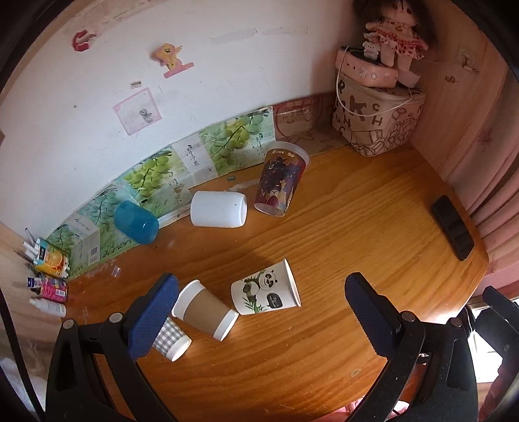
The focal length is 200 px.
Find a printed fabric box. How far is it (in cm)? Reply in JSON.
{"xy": [377, 120], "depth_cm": 30.3}
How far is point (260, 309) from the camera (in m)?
0.251
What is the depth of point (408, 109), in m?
0.278
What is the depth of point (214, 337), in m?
0.240
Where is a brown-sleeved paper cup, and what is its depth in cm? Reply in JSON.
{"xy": [204, 310], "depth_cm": 24.7}
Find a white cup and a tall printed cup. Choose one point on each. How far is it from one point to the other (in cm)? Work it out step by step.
White cup: at (217, 209), depth ≈ 32.6 cm
Tall printed cup: at (280, 180), depth ≈ 31.8 cm
Gap across the image ≈ 11.4 cm
Depth gap = 32.6 - 31.8 = 0.8 cm
Distance = sqrt(gap across the image^2 + depth gap^2) = sqrt(11.4^2 + 0.8^2) = 11.4 cm
